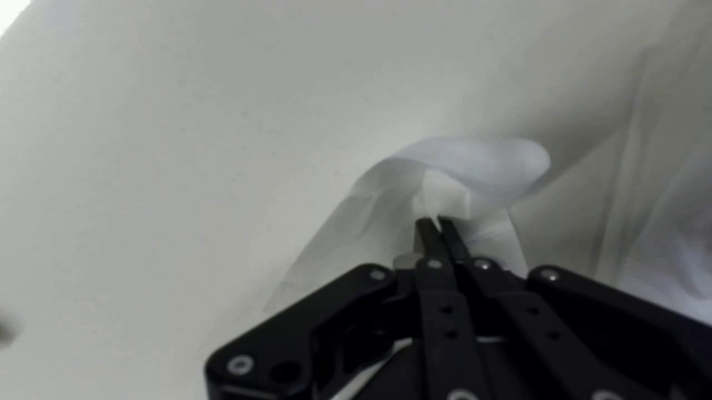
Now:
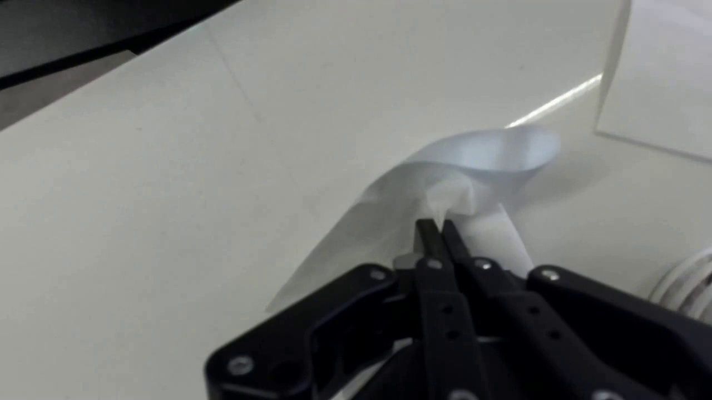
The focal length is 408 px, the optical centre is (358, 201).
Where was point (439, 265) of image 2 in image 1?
on the gripper
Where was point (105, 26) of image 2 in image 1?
out of view
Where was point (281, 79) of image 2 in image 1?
out of view
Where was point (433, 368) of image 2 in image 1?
on the gripper
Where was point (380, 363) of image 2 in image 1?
on the gripper
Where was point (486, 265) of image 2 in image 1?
on the gripper
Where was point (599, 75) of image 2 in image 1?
out of view
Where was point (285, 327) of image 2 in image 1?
on the gripper
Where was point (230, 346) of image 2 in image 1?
on the gripper
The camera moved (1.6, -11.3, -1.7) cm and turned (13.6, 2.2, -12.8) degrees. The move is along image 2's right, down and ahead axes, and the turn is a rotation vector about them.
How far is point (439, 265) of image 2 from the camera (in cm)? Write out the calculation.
Same point in image 1: it moves with the camera, so can't triangulate
Depth ≈ 12.6 cm
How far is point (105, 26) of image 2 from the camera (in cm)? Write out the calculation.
Same point in image 1: out of view, so can't triangulate
Depth ≈ 25.7 cm
